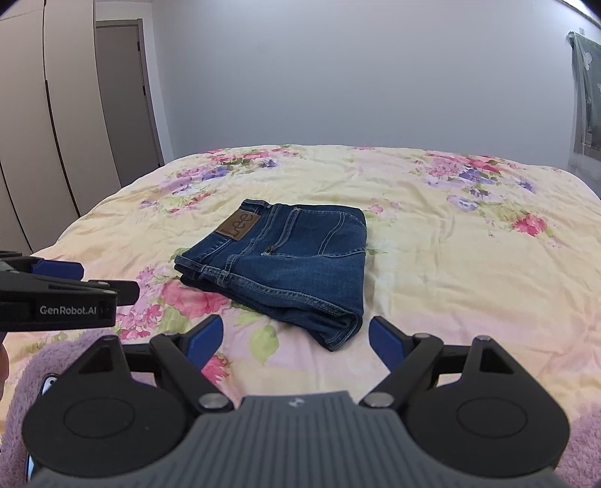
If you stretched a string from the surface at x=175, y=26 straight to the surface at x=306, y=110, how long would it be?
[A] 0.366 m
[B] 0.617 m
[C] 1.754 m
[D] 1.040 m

C

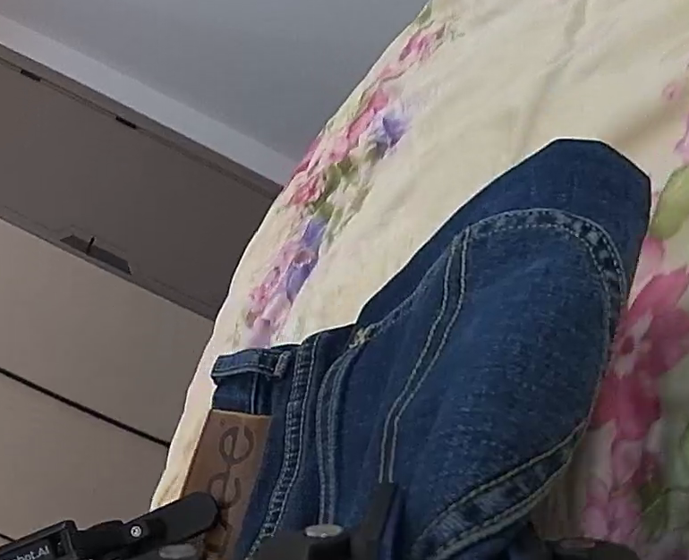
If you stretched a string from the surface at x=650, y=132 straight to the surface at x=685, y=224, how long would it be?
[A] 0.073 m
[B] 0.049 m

A

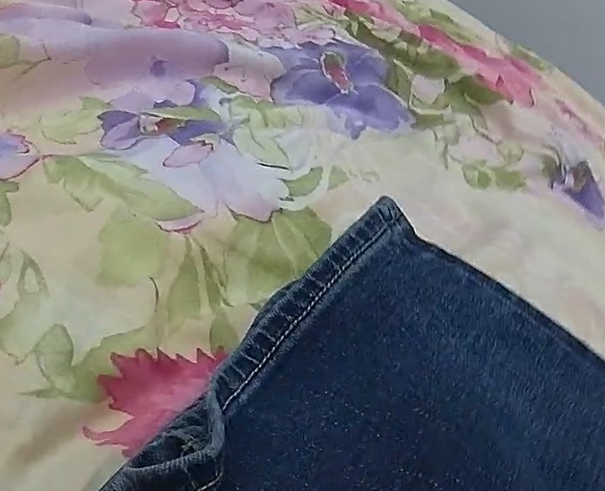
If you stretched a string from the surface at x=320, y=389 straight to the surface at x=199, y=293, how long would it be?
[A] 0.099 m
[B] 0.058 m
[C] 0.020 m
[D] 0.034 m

B

